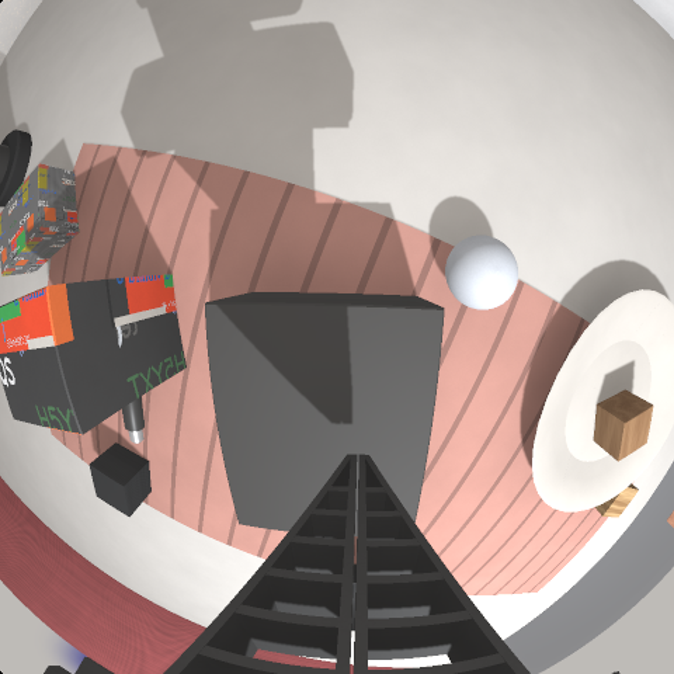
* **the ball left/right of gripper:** right
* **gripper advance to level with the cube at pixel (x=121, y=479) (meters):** 0.044
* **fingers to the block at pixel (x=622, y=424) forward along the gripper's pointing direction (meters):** 0.043
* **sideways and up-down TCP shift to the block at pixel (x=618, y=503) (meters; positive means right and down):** 0.261, 0.133
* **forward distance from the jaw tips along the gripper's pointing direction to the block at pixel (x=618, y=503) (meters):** 0.063
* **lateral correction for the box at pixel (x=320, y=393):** left
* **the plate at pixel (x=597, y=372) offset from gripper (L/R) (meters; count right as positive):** 0.179
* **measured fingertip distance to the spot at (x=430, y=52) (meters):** 0.248
